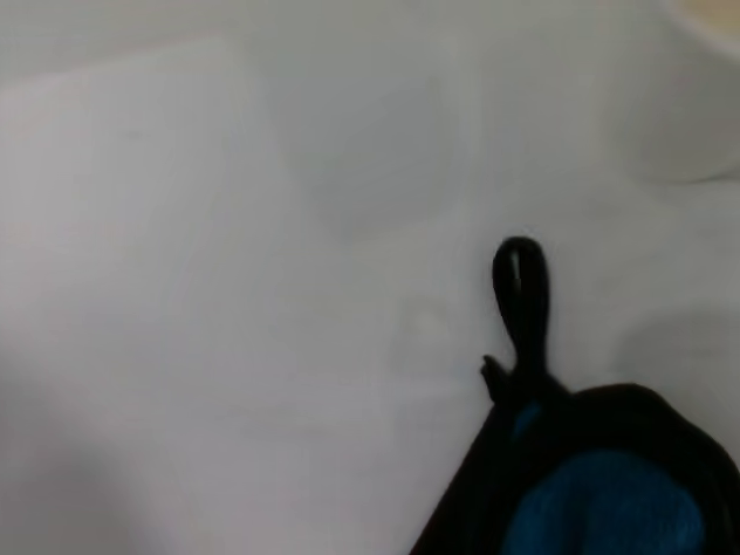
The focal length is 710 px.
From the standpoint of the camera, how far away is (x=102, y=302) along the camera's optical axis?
0.225 meters

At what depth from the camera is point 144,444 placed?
22.2 centimetres

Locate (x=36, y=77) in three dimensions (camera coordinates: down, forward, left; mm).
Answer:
(-64, 231, 107)

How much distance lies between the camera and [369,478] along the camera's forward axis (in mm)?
213

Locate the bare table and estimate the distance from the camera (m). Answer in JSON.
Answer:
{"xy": [230, 290], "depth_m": 0.221}

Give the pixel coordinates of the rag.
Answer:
[604,501]

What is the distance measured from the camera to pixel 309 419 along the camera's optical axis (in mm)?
216

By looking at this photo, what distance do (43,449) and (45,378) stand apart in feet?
0.072

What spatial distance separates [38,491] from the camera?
0.224 metres

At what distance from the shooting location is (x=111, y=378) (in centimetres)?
22.4

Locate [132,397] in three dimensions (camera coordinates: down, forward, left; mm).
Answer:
(37, 223, 74)

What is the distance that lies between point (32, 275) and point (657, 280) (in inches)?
7.53

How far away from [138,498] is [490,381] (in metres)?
0.114

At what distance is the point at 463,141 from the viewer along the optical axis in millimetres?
211

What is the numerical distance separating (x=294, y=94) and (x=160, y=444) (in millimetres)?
116

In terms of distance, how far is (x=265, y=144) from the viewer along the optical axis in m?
0.221
